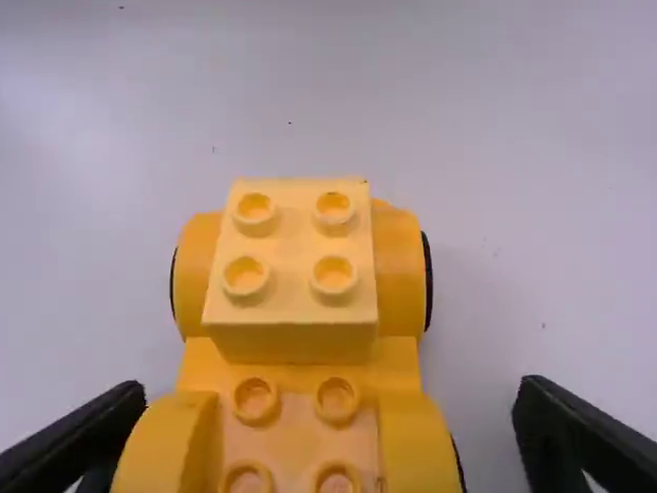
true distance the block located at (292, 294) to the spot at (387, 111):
4.7 in
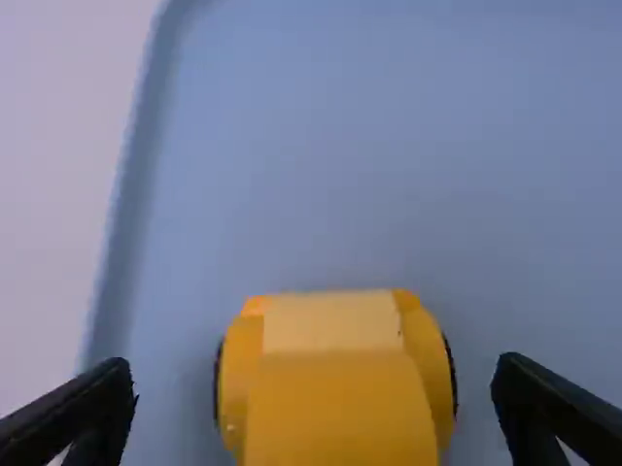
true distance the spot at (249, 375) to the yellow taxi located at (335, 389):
0.9 in
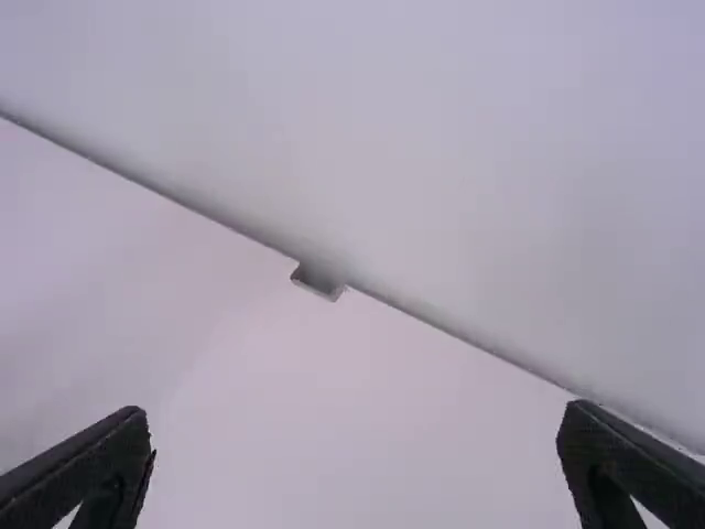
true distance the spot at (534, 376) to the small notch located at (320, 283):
10.7 in
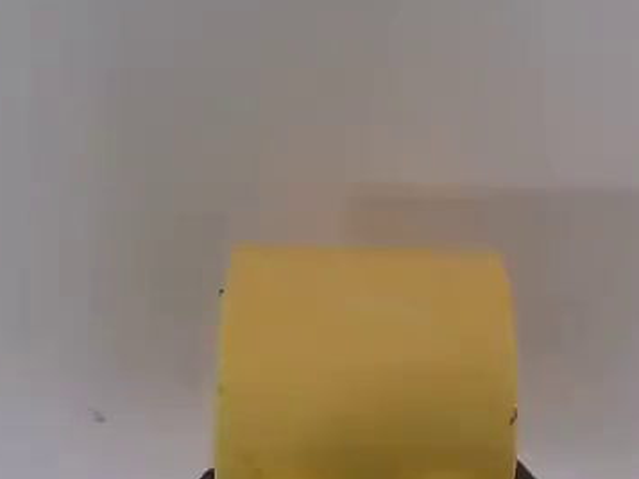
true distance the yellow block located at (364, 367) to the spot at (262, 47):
1.6 in
